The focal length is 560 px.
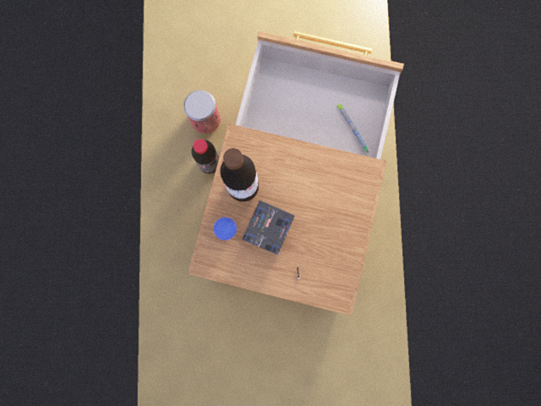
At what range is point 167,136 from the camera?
139.0cm

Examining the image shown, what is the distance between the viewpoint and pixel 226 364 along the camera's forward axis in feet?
4.261

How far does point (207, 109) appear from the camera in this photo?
1284 mm

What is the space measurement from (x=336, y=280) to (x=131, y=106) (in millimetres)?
1493

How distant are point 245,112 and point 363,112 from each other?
0.819 ft

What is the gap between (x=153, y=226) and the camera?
1354 mm

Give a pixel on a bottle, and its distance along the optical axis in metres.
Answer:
(205, 156), 1.243 metres

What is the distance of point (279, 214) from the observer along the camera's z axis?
1.045 metres

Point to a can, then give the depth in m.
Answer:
[202,112], 1.283 m

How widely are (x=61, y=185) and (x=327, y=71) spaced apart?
140.6 cm

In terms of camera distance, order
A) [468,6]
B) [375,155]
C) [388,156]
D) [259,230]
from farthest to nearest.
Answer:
[468,6] → [388,156] → [375,155] → [259,230]

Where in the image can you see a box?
(268, 227)

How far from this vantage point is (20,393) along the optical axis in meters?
2.095

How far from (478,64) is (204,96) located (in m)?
1.426

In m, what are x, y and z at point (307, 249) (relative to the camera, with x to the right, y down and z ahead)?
(0.069, 0.089, 1.060)

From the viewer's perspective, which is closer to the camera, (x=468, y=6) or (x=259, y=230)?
(x=259, y=230)

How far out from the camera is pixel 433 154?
221.0 cm

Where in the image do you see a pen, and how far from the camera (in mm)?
(352, 127), 1177 mm

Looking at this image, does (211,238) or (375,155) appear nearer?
(211,238)

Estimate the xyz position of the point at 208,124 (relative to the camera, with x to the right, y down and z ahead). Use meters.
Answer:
(-0.146, -0.184, 1.324)

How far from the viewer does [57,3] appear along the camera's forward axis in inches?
92.34
